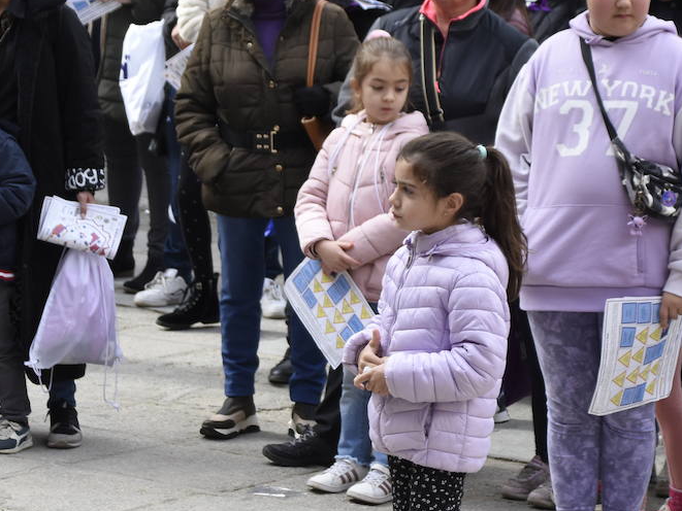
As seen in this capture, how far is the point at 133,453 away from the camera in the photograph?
42.5ft

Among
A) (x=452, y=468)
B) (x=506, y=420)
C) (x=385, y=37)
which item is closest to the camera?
(x=452, y=468)

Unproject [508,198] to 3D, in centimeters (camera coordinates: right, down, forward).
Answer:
(43, -15, 920)

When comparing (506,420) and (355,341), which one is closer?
(355,341)

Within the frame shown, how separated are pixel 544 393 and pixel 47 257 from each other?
1997 mm

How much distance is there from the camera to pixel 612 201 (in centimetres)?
1024

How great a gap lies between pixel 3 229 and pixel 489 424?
4.08m

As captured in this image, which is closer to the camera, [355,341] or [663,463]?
[355,341]

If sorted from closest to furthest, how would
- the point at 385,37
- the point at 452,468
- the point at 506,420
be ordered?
the point at 452,468 → the point at 385,37 → the point at 506,420

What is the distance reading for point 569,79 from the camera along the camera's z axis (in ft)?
34.3

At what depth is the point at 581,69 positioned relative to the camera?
1045cm

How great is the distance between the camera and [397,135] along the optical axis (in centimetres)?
1174

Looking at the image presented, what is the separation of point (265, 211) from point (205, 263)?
3242mm

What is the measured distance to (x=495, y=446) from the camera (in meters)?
13.5

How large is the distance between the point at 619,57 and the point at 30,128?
3.17 m

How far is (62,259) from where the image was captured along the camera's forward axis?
1301 cm

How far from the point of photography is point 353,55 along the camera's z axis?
13093 millimetres

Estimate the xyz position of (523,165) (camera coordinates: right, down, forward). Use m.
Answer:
(0.55, -0.27, 10.72)

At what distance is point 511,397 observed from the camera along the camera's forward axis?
12.9 meters

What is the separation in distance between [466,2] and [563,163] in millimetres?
1942

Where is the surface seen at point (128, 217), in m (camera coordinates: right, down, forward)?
(-1.09, -0.19, 18.27)

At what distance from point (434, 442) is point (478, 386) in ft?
0.58

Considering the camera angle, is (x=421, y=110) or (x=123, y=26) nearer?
(x=421, y=110)
